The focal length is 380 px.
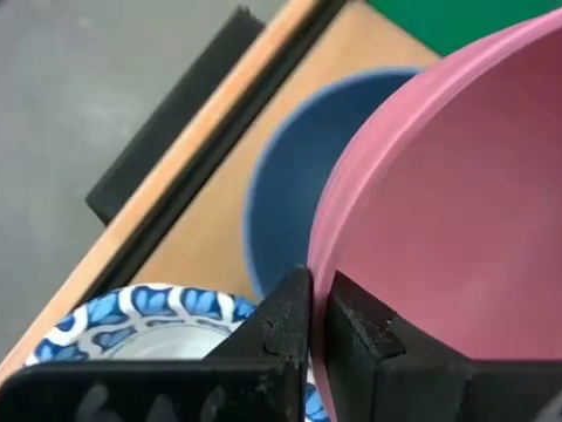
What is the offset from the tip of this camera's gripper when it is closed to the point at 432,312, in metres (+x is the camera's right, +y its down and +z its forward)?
(0.045, 0.016, 0.026)

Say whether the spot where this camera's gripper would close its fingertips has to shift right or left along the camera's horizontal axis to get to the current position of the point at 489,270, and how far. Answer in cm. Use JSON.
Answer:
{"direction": "right", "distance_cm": 6.7}

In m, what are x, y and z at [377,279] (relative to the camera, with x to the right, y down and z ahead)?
(0.032, 0.023, 0.125)

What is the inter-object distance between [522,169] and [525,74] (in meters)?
0.035

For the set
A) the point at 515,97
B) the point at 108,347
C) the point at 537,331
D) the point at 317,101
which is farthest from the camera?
the point at 108,347

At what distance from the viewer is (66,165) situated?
1130mm

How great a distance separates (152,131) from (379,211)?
641mm

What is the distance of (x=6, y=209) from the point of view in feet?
3.646

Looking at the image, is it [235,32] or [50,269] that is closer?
[235,32]

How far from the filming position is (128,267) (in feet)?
0.898

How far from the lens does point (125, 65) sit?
1.170 m

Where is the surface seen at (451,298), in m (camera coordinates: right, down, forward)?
(0.062, 0.032, 0.137)

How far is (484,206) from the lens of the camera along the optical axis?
0.424ft

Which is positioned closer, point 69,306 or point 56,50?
point 69,306

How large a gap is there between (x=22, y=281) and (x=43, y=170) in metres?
0.333

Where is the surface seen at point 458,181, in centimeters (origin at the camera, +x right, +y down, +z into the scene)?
(5.7, -0.9, 12.1)

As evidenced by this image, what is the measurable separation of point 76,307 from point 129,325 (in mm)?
100

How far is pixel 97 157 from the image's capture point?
1.136 m

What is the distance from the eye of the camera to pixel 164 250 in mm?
258

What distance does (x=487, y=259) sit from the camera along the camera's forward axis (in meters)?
0.137

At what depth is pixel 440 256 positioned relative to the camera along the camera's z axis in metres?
0.132

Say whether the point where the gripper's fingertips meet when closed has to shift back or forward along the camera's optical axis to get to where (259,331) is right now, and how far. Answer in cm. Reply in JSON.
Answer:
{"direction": "back", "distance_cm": 4.3}

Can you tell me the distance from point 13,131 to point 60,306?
3.639 feet

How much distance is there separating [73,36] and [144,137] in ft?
2.482

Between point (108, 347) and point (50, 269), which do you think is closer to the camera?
point (108, 347)

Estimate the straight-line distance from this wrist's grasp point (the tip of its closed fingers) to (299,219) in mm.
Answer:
87

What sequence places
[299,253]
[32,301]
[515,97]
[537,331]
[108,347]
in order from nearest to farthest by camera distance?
[515,97], [537,331], [299,253], [108,347], [32,301]
